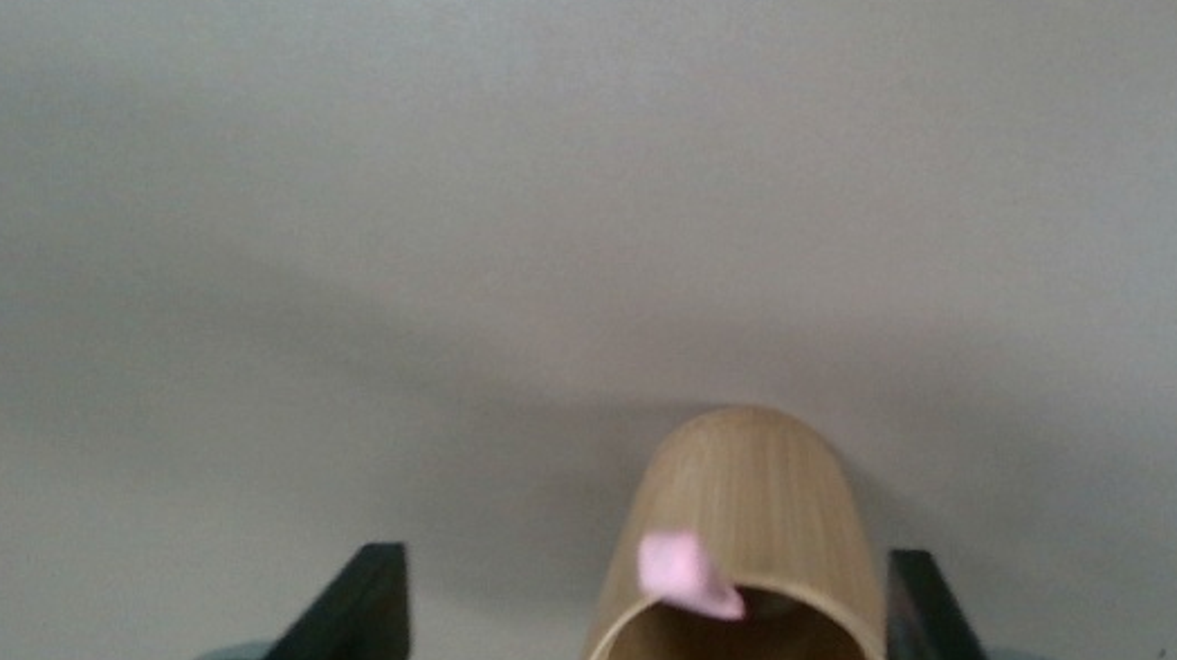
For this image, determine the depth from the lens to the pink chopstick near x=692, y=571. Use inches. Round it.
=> approx. 8 in
